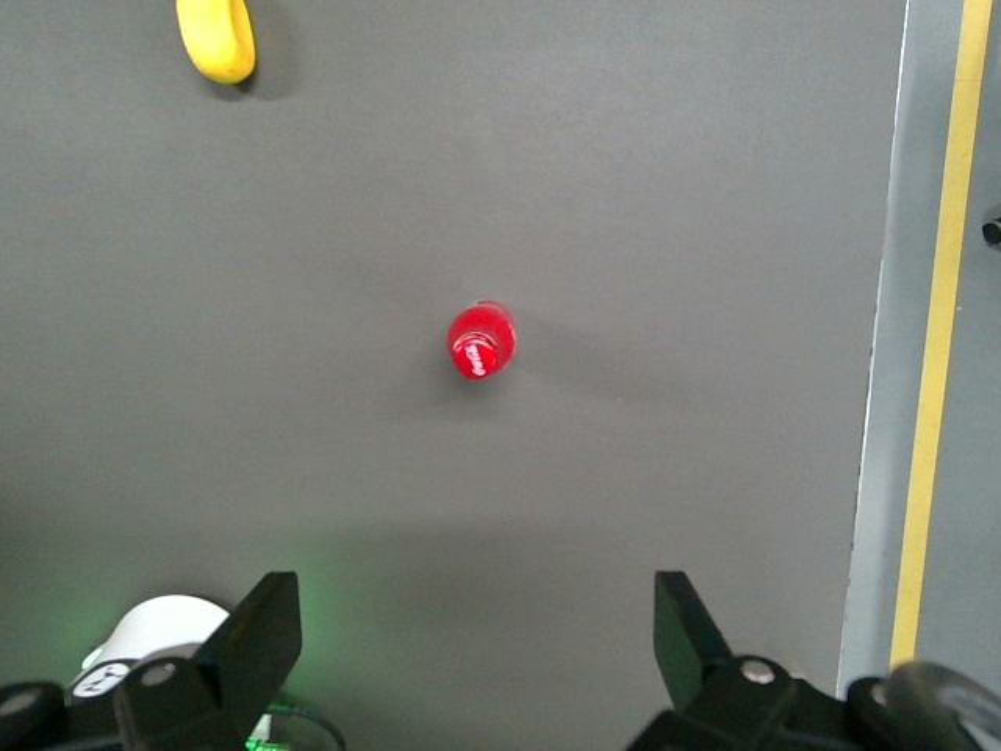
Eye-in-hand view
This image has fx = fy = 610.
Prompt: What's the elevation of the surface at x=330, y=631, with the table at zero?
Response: 0.0cm

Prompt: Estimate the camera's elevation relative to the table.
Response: 55.2cm

